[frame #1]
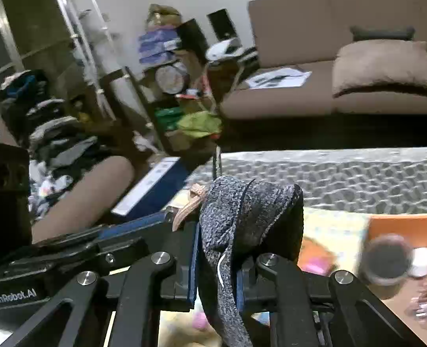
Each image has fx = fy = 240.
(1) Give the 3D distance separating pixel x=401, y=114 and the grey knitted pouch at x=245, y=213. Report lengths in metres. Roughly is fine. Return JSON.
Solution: {"estimate_m": 1.0}
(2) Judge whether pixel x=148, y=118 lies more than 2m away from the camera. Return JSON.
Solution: {"estimate": false}
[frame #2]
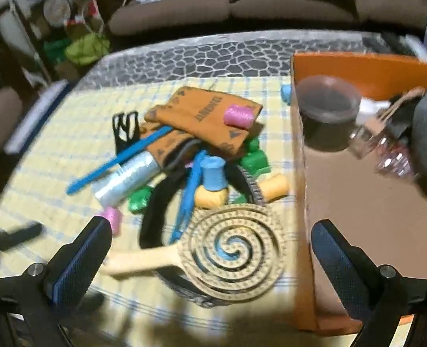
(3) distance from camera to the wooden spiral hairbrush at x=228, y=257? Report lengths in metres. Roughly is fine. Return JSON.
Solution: {"estimate_m": 0.2}
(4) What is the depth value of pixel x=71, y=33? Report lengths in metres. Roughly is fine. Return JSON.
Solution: {"estimate_m": 1.1}
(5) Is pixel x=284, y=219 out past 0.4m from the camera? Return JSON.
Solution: {"estimate": false}
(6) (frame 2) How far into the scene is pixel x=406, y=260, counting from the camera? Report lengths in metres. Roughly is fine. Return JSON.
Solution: {"estimate_m": 0.2}
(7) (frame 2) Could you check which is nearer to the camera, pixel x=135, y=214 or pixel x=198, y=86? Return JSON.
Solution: {"estimate": "pixel x=135, y=214"}
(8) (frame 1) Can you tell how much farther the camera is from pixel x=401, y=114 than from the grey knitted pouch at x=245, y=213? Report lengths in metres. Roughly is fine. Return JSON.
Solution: {"estimate_m": 0.6}
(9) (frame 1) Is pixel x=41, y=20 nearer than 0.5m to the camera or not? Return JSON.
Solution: {"estimate": false}
